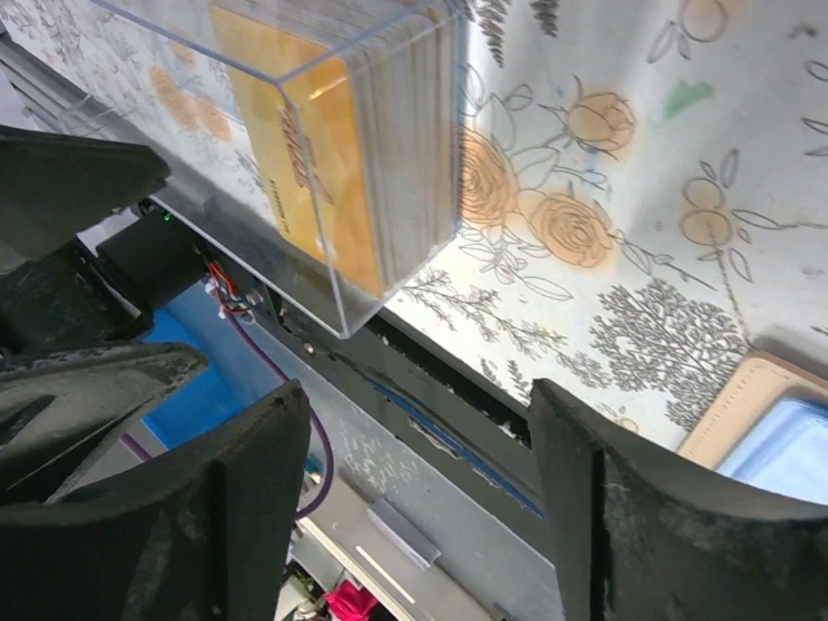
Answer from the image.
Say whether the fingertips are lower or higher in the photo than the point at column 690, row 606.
higher
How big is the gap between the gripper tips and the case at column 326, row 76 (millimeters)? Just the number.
79
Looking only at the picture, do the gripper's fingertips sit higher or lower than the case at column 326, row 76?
lower
